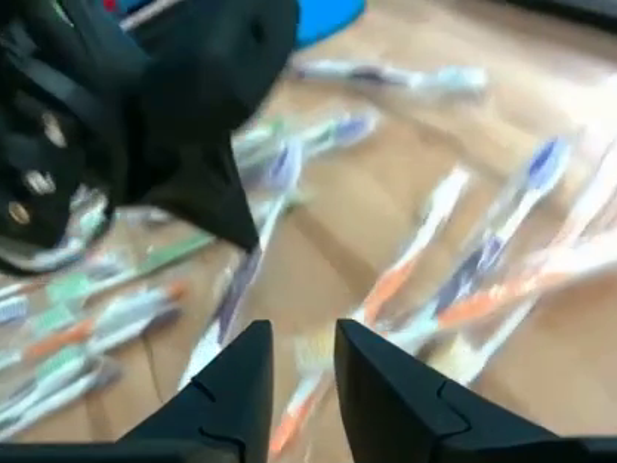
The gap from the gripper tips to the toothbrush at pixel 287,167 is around 10.0 inches.
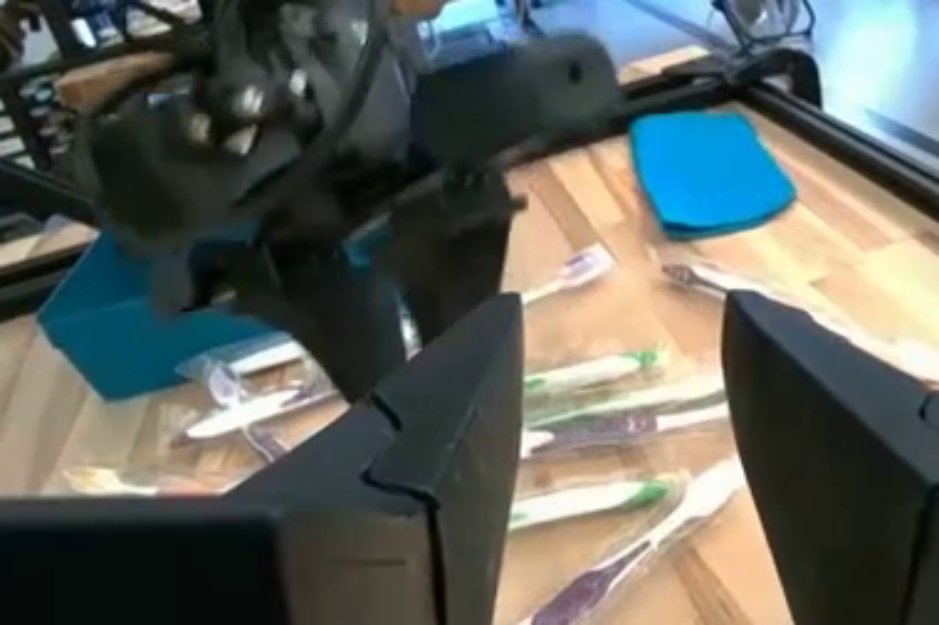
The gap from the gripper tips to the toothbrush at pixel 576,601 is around 9.3 inches.
